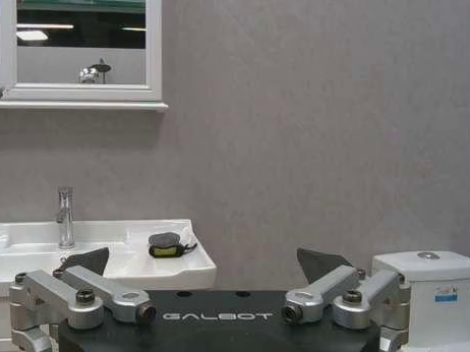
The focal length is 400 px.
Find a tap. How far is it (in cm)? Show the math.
Location: (63, 218)
Edges: (63, 187), (66, 248)
Apparent size = sqrt((66 - 63)**2 + (248 - 187)**2) = 61 px
Actual size ~ 18.8 cm
Distance from the camera = focal length * actual size / apparent size = 400 * 18.8 / 61 = 123.3 cm
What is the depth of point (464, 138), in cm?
137.4
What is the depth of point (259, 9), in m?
1.277
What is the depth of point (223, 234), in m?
1.314
